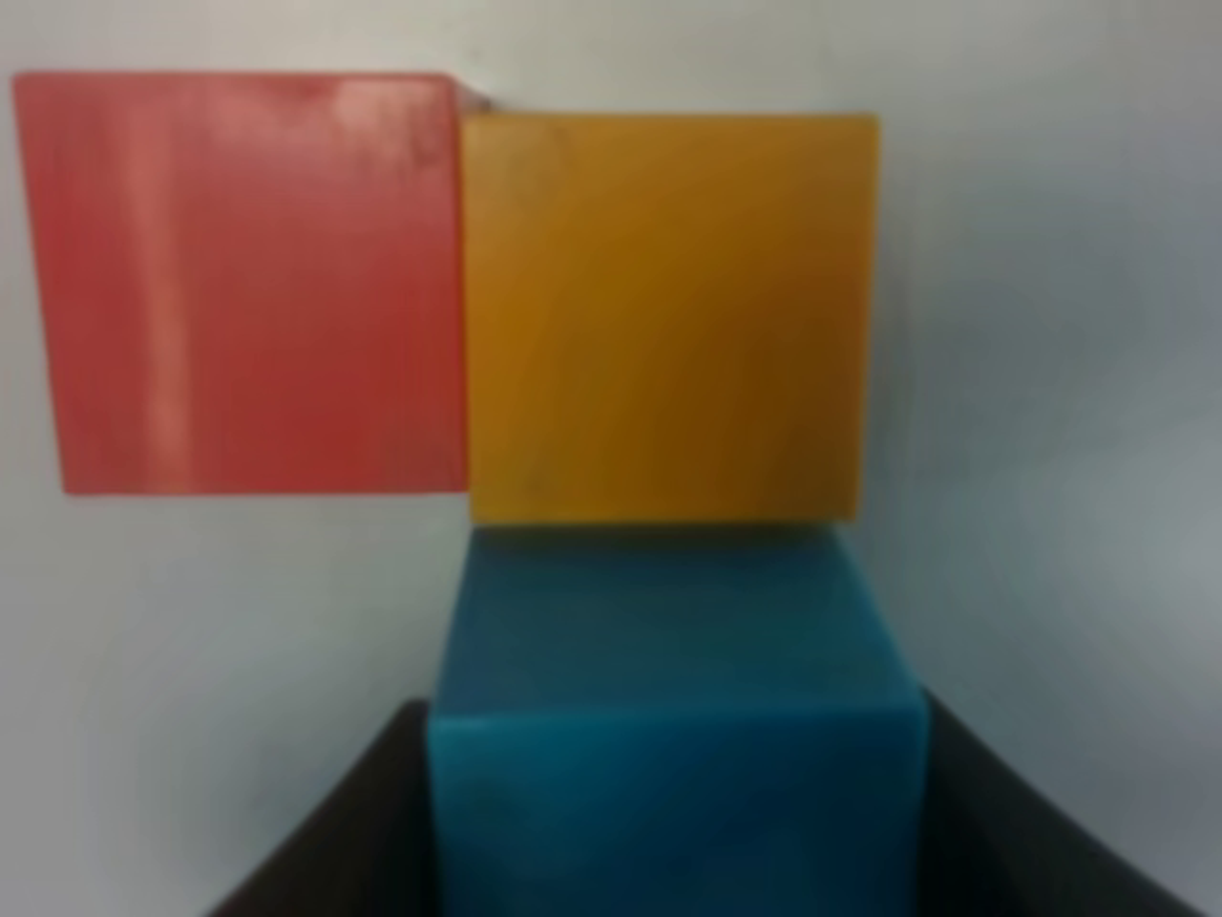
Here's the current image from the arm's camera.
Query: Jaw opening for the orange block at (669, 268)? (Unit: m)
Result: about 0.042m
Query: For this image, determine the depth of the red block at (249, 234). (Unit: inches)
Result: about 4.7in
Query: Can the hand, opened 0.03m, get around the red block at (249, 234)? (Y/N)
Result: N
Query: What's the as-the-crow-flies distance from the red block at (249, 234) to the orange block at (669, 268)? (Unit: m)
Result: about 0.043m
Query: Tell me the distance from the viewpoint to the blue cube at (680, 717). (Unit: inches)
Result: about 3.8in
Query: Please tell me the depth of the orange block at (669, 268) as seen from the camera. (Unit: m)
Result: about 0.121m
